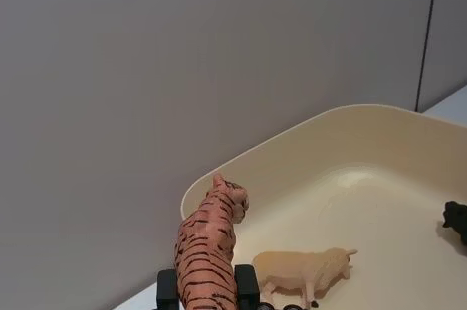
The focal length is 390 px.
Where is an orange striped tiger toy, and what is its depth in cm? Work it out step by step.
Pixel: (207, 277)
Edges: (175, 268), (233, 270)
Apparent size = √((233 - 175)² + (270 - 268)²) = 58 px
Real size ≈ 2.4 cm
Depth = focal length · real size / apparent size = 390 · 2.4 / 58 = 16.1 cm
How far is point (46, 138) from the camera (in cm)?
25.8
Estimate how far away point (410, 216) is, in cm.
37.3
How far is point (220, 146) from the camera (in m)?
0.348
